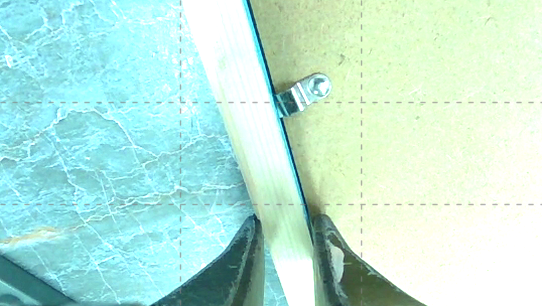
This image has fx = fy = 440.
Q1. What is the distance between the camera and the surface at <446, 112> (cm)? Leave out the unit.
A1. 14.0

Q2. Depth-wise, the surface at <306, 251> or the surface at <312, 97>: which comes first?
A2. surface at <306, 251>

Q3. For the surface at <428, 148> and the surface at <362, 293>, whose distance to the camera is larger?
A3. surface at <428, 148>

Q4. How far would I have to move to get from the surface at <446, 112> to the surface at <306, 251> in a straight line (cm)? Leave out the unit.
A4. 7.0

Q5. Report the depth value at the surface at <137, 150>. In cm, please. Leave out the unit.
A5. 14.8

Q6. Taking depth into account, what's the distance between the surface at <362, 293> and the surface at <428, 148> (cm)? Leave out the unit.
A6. 7.9

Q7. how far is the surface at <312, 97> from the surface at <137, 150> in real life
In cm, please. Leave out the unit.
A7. 6.1

